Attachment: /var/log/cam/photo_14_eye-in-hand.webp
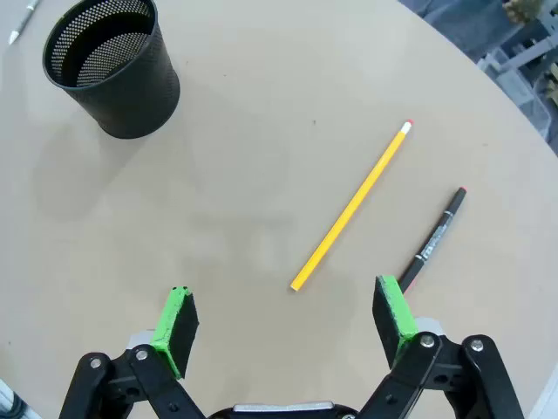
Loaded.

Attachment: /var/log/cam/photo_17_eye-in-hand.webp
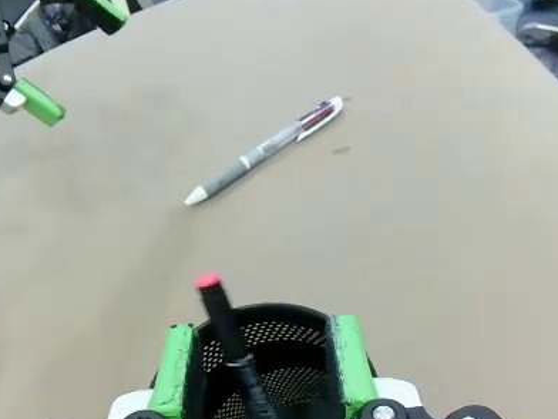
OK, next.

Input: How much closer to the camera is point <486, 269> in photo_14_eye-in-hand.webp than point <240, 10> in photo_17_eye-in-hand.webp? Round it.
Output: 26 cm.
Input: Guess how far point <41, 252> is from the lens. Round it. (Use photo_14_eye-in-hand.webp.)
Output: 22 cm.
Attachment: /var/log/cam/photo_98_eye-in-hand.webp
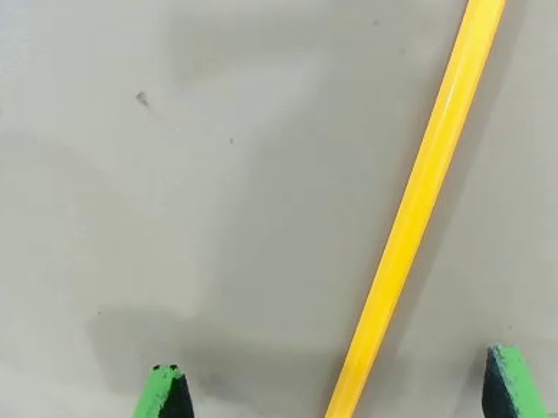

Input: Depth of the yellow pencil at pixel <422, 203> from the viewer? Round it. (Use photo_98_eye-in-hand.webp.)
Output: 12 cm.
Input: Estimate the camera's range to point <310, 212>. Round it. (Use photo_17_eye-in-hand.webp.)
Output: 33 cm.
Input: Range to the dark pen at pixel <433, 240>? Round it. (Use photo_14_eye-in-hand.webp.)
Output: 26 cm.
